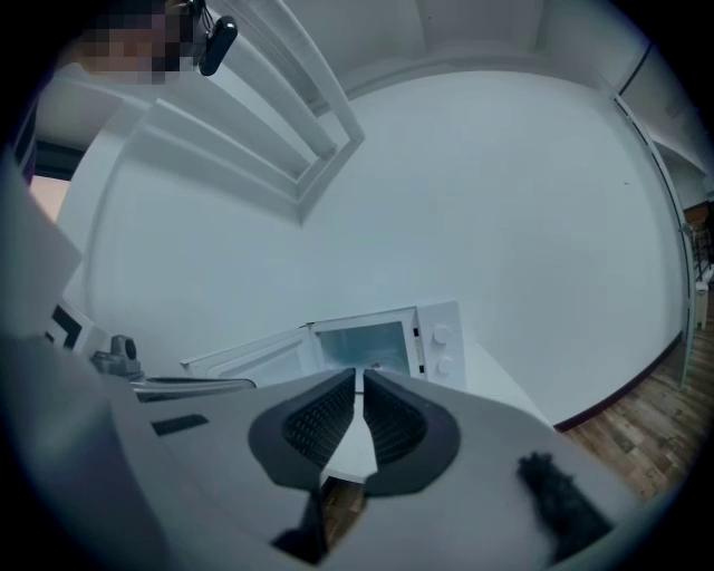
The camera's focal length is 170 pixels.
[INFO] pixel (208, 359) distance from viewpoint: 220 millimetres
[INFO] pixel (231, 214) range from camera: 565 millimetres
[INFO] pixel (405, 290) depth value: 764 millimetres
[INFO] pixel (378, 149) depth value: 806 millimetres
